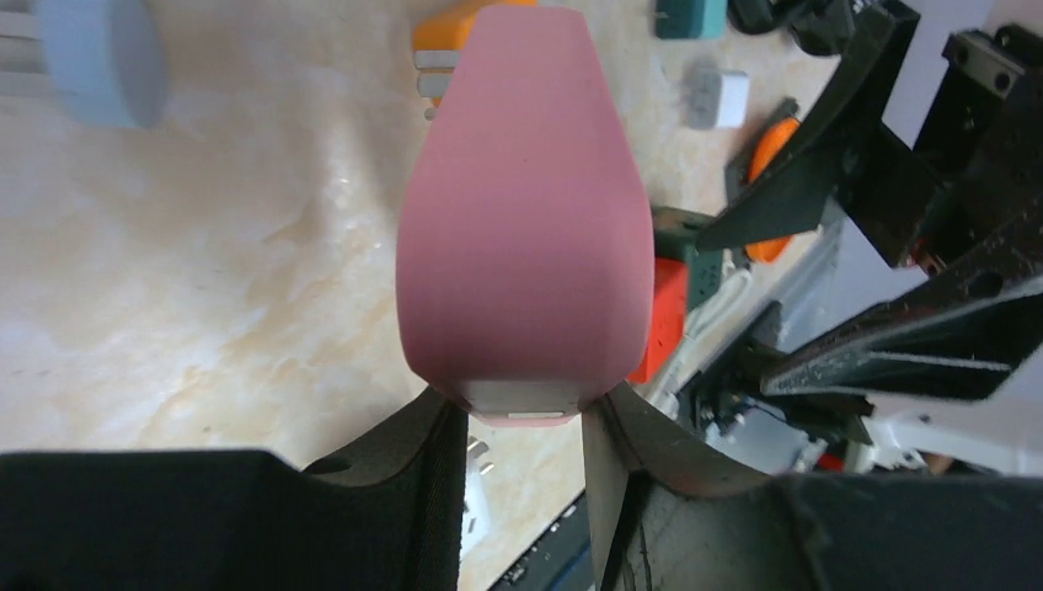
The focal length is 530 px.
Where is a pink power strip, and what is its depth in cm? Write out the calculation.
Location: (527, 222)
Edges: (402, 208), (652, 222)
Apparent size = √((652 - 402)² + (222 - 208)²) = 250 px
Real size ≈ 4.3 cm
Depth = focal length × real size / apparent size = 530 × 4.3 / 250 = 9.1 cm
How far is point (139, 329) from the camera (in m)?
0.183
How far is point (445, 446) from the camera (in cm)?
9.6
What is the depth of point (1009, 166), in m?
0.177
